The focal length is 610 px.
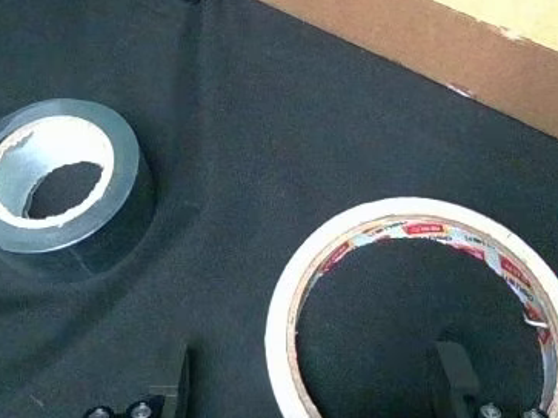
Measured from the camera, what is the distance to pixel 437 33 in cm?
21.2

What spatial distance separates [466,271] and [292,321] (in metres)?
0.059

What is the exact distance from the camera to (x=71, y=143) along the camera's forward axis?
215 mm

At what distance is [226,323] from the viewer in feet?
0.625

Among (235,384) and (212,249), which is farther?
(212,249)

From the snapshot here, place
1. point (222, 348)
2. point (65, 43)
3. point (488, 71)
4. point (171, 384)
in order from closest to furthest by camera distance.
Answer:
point (171, 384), point (222, 348), point (488, 71), point (65, 43)

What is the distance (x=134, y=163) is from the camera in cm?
19.7

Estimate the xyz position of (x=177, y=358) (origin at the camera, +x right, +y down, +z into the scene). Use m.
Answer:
(-0.029, 0.042, 0.174)

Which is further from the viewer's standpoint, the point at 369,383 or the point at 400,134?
the point at 400,134

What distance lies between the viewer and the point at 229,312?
192 mm

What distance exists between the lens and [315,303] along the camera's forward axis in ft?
0.632

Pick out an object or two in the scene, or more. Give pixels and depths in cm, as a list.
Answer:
- silver tape (57,182): 22.0 cm
- white tape (428,334): 18.5 cm

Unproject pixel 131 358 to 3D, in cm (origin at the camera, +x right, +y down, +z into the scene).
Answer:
(-4.5, 4.6, 18.7)

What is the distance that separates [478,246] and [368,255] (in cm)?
3.5

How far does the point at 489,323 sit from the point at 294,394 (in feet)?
0.210

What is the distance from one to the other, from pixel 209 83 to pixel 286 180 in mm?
55

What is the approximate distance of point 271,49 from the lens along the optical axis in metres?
0.245

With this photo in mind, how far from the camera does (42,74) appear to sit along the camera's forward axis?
0.247 m
